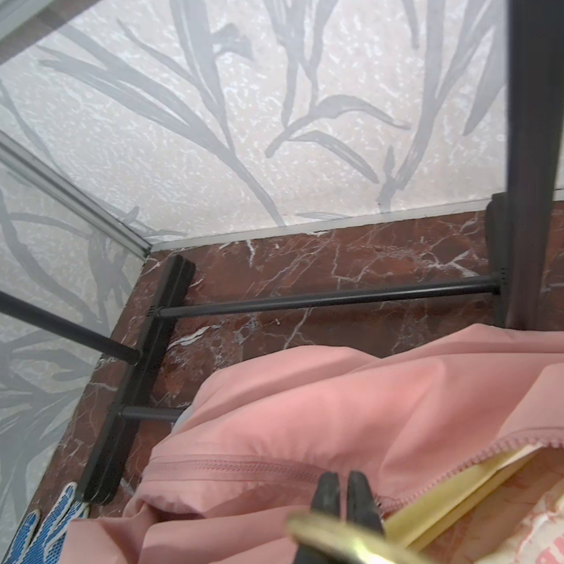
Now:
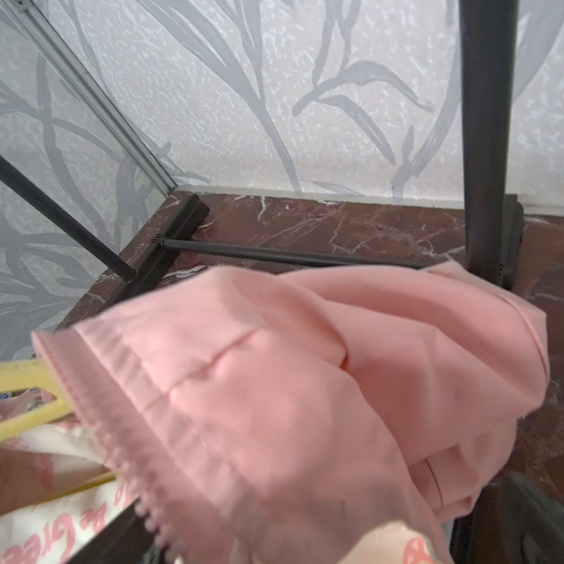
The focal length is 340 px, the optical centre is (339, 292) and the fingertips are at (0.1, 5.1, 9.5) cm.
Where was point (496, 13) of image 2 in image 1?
[547, 89]
